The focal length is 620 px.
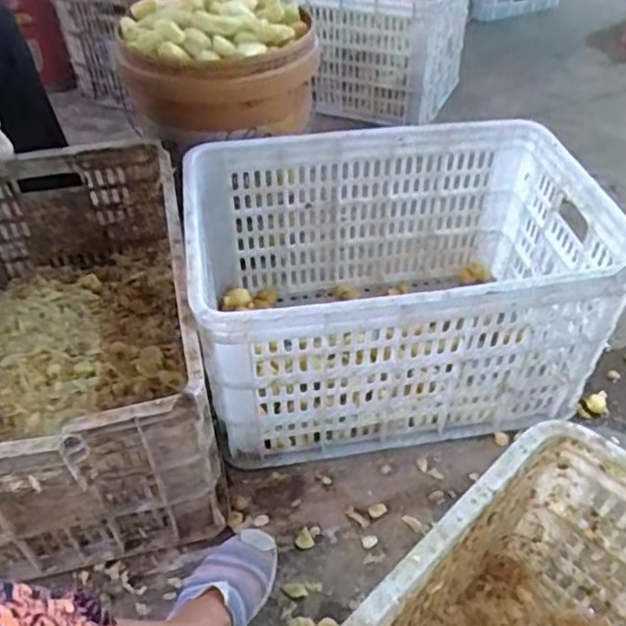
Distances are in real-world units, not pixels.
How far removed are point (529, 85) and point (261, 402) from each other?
1.351 meters

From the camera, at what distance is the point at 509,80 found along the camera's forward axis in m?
1.687

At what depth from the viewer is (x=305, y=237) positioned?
999 mm

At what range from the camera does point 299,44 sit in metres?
0.957

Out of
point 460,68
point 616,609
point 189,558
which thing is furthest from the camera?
point 460,68

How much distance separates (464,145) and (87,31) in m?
1.074

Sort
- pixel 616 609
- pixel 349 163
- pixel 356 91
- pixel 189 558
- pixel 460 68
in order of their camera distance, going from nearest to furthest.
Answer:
pixel 616 609
pixel 189 558
pixel 349 163
pixel 356 91
pixel 460 68

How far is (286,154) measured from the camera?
892mm

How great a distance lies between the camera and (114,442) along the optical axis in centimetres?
57.6

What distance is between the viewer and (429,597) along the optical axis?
494mm

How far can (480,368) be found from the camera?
2.491ft

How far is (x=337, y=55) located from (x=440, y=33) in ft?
0.782

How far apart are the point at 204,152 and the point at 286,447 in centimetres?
41.8

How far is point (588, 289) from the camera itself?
0.682 meters

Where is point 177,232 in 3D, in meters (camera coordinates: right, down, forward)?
(-0.161, -0.096, 0.737)

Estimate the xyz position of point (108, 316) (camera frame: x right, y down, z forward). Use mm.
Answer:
(-302, 6, 918)

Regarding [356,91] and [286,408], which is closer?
[286,408]

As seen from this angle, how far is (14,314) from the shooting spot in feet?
2.870

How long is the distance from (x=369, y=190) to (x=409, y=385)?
13.42 inches

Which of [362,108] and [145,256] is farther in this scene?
[362,108]

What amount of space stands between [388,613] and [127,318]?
63.1cm

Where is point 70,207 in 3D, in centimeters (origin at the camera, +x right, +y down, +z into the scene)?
(-35.9, -15.6, 92.8)

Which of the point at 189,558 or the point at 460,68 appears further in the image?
the point at 460,68
